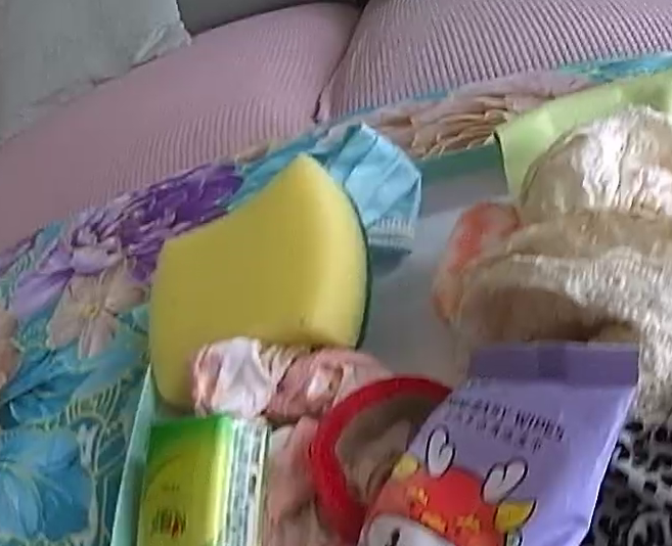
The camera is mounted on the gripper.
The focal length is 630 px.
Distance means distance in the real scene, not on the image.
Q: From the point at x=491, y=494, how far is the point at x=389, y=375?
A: The point at x=491, y=494 and the point at x=389, y=375 sit about 0.082 metres from each other.
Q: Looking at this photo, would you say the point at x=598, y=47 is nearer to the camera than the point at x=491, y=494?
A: No.
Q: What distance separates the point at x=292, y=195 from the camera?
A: The z-distance from the camera to the point at x=292, y=195 is 0.237 metres.
